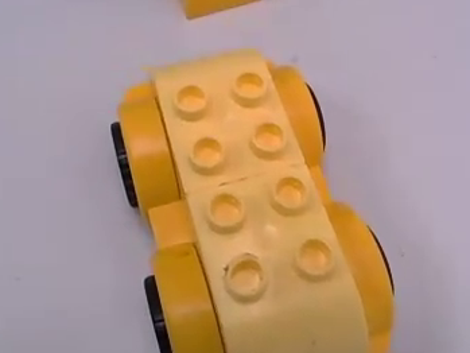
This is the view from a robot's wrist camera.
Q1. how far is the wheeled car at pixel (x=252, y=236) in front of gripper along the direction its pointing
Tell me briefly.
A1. 1 inch.

